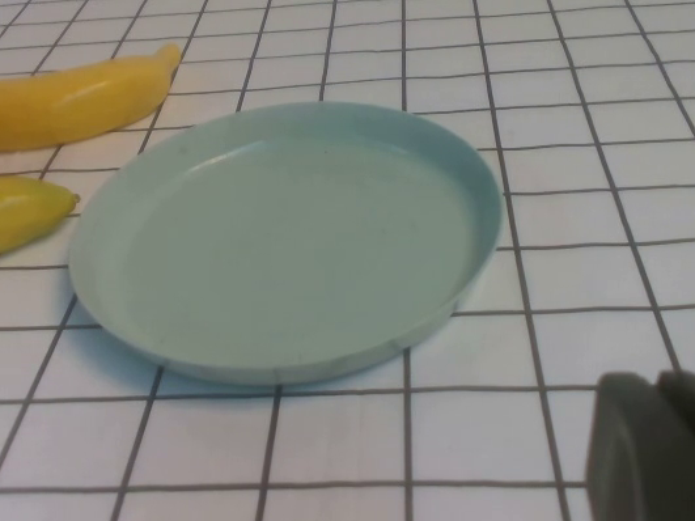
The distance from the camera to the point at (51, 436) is 0.30 meters.
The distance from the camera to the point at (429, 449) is 0.27 meters.
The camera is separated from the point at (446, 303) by 0.31 meters.
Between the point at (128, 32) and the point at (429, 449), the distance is 0.44 meters.
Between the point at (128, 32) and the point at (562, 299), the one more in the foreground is the point at (562, 299).
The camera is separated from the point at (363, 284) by 0.34 meters.
